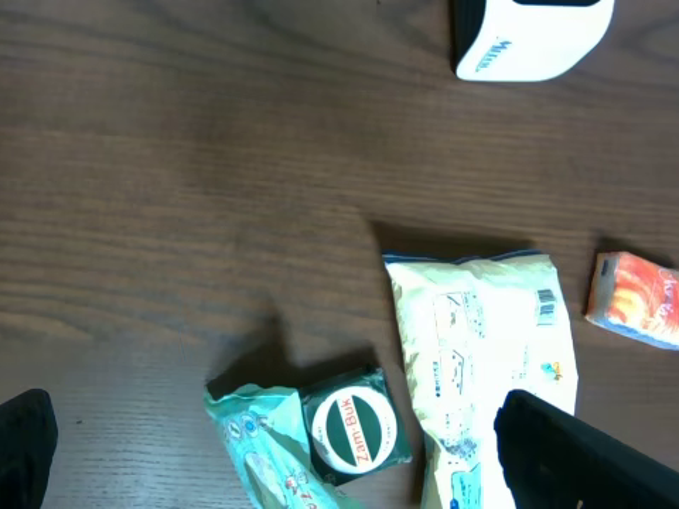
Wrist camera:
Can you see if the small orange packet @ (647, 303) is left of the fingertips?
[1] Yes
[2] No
2
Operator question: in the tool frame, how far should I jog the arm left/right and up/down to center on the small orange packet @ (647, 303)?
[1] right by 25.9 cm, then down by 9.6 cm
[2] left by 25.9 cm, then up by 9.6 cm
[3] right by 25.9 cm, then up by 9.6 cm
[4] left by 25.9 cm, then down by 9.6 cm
1
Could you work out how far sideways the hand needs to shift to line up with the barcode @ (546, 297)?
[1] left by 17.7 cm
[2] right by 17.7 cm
2
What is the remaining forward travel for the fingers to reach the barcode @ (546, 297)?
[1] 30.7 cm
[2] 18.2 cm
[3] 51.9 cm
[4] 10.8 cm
2
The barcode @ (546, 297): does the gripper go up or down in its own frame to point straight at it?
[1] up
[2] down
2
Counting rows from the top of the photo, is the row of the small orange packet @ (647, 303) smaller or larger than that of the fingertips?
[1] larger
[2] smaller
2
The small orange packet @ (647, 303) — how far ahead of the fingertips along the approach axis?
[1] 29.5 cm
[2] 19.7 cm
2
